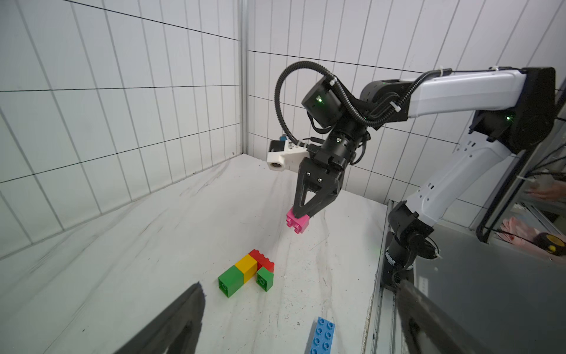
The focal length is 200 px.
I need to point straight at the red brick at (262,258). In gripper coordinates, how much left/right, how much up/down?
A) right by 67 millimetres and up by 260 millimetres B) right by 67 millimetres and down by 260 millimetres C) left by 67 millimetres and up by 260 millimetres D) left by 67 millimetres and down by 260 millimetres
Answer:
D
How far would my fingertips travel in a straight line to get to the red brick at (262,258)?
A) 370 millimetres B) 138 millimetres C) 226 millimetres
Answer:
A
